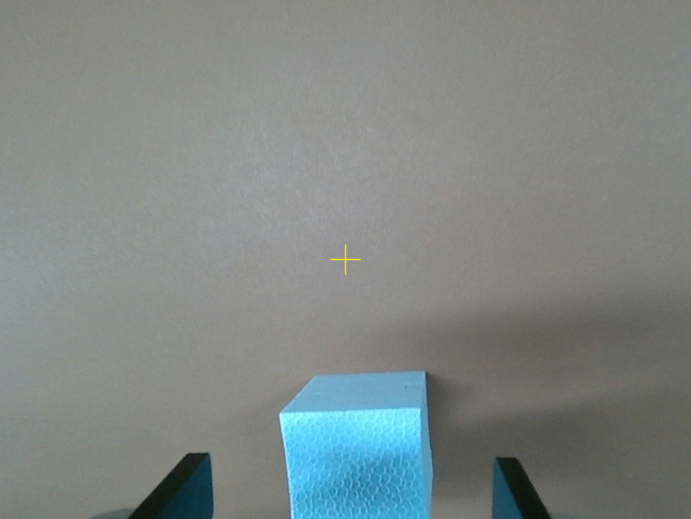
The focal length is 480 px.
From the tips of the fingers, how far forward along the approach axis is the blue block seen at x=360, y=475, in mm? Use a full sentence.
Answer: Along where the gripper points, the separation between its tips and the blue block seen at x=360, y=475 is 28 mm.
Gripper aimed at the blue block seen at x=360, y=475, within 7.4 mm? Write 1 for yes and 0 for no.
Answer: 0
